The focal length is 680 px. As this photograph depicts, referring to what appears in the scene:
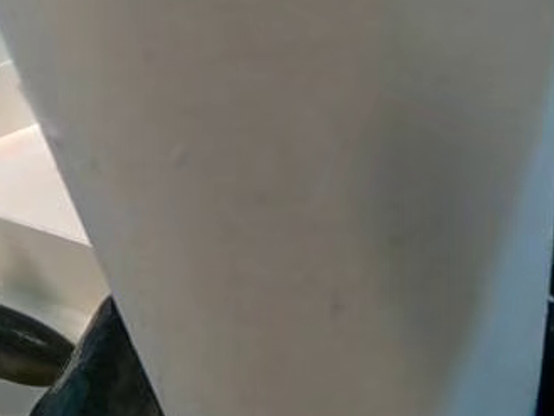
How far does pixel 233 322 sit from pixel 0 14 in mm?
31

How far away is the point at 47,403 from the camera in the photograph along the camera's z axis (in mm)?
63

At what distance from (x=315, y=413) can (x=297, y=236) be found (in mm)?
15

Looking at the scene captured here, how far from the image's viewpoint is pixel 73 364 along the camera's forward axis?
0.216ft

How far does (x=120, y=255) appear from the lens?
56 millimetres

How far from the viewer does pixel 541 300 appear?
62 mm

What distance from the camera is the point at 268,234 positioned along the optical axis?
0.051m

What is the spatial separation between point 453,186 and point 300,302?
1.5 cm

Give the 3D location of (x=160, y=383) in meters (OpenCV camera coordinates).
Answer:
(-0.010, 0.015, 0.061)

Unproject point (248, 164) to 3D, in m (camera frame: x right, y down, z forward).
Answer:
(-0.002, -0.003, 0.050)

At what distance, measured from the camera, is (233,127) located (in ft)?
0.164

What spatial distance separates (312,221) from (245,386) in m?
0.015

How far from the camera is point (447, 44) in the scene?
0.164 feet

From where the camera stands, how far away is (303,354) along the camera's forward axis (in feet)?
0.179

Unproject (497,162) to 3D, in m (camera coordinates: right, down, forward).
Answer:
(0.017, -0.004, 0.053)

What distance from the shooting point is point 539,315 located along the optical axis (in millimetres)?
62
